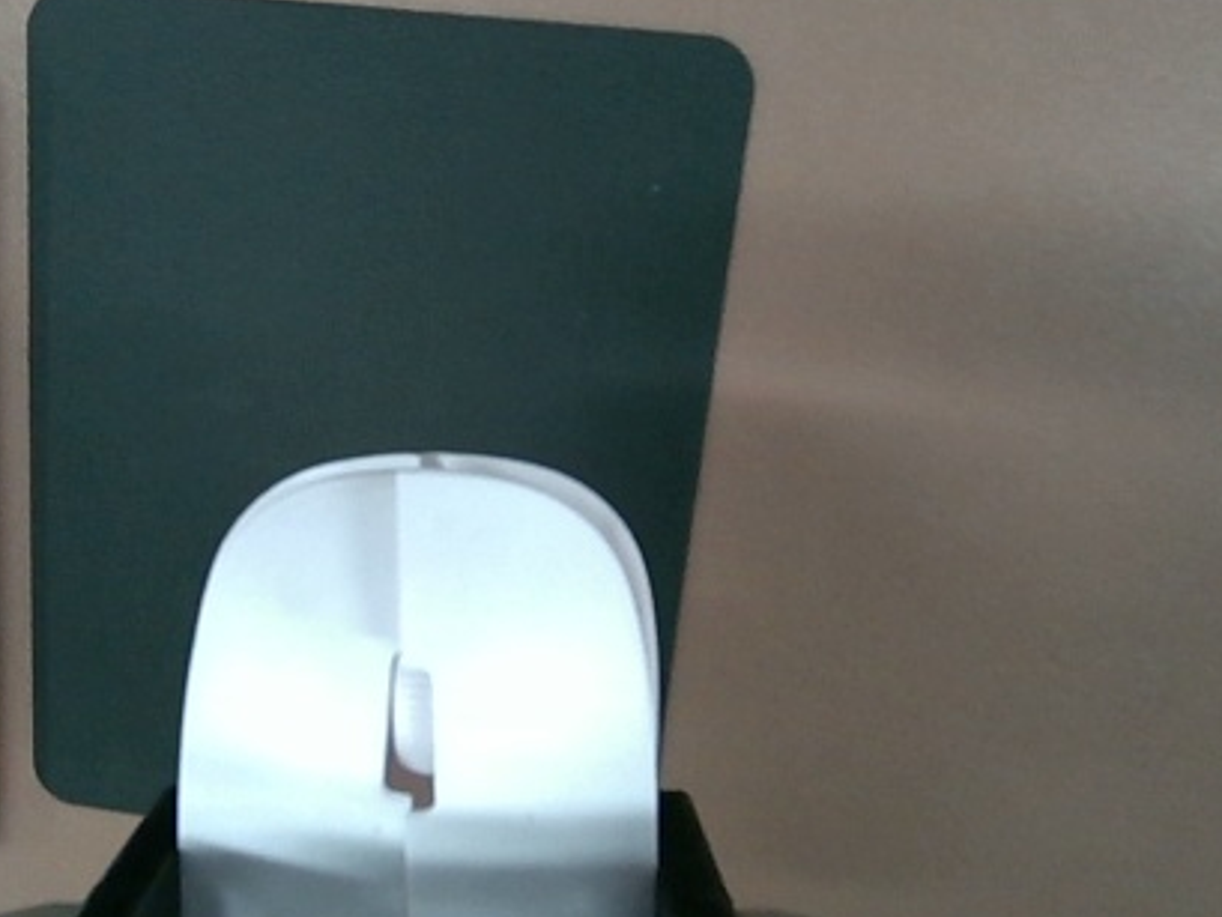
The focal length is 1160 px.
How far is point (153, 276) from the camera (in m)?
0.267
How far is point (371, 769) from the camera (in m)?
0.130
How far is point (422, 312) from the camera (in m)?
0.261
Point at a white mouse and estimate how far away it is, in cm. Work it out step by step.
Pixel: (422, 709)
Endpoints: (180, 802), (655, 802)
Apparent size = 655 - 180 = 475 px
Physical size: about 5.5 cm
Distance = focal length * physical size / apparent size = 1160 * 5.5 / 475 = 13.4 cm
